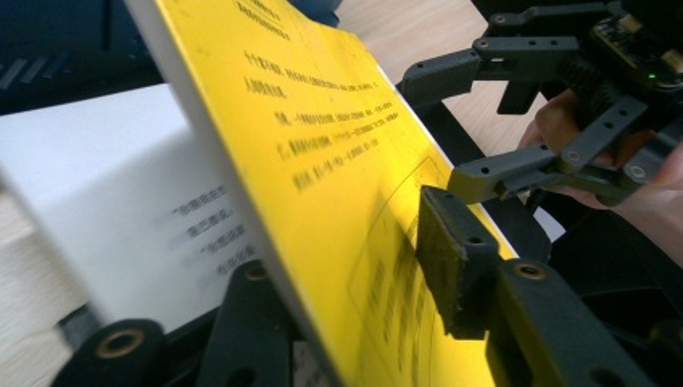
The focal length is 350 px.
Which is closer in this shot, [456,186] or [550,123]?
[456,186]

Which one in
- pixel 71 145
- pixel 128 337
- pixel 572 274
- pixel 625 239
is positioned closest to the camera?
pixel 128 337

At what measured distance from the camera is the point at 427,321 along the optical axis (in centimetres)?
8.7

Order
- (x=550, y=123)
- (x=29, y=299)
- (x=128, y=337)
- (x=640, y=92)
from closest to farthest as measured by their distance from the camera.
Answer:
(x=128, y=337), (x=29, y=299), (x=640, y=92), (x=550, y=123)

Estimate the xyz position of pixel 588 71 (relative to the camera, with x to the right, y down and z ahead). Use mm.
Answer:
(120, -59, 168)

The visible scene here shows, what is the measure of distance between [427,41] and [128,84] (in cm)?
27.3

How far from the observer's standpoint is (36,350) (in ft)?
0.34

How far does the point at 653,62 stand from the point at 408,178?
12.3 cm

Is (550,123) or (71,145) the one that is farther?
(550,123)

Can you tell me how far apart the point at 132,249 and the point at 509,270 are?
12.6cm

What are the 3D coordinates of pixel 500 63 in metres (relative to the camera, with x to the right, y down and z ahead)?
(0.079, -0.065, 0.174)

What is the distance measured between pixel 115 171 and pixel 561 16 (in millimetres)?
220

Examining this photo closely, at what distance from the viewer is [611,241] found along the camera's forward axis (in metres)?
0.37

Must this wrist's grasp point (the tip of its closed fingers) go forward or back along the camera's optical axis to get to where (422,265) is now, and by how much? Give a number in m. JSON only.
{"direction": "back", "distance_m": 0.020}

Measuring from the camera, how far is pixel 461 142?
213 mm

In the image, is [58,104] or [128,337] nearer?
[128,337]

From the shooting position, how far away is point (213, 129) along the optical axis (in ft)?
0.22

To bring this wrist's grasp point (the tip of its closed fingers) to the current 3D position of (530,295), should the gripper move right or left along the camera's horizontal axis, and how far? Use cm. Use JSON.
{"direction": "right", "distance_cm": 2.4}

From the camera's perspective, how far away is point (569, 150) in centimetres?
13.6

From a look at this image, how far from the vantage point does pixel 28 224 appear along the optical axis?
11.5 centimetres

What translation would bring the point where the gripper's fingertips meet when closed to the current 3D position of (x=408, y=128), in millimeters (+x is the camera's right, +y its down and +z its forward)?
(23, -39, 58)

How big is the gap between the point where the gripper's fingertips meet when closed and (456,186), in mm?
47

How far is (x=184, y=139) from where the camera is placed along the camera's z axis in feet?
0.51

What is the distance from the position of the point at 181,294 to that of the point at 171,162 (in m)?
0.06

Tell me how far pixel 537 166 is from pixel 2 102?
0.19 m

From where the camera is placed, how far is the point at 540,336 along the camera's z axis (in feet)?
0.17

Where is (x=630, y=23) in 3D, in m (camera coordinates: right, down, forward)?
(0.137, -0.081, 0.164)
